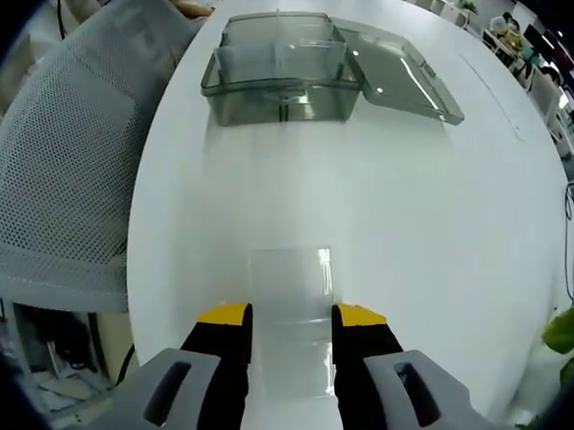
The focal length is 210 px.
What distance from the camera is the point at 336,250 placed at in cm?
13.0

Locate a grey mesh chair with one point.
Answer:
(66, 179)

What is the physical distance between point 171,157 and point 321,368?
0.645 ft

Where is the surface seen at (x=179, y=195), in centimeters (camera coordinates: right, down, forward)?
(-8.1, -1.4, 14.2)

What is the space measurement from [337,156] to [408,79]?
123mm

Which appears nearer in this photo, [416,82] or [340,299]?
[340,299]

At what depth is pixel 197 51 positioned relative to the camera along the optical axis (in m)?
0.20

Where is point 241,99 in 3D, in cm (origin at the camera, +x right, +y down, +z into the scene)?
(-3.2, -8.0, 12.5)

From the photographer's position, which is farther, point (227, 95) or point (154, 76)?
point (154, 76)

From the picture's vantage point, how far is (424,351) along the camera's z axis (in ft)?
0.35

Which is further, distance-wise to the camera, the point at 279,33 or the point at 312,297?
the point at 279,33

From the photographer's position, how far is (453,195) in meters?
0.14

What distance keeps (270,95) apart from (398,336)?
0.19 metres

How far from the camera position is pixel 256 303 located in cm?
12.1

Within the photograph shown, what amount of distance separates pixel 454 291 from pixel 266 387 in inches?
6.24

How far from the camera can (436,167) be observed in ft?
0.48

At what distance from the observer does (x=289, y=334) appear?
11.6cm

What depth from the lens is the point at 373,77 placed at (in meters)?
0.14
